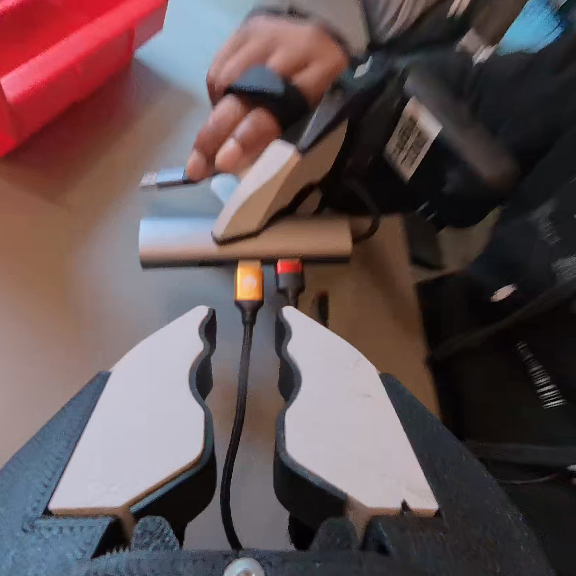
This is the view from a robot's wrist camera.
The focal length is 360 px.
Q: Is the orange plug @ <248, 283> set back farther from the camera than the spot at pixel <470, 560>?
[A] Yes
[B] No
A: A
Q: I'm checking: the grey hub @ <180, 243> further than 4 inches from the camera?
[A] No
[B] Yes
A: B
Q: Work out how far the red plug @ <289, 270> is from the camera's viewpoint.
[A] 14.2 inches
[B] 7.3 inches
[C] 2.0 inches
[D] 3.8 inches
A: B
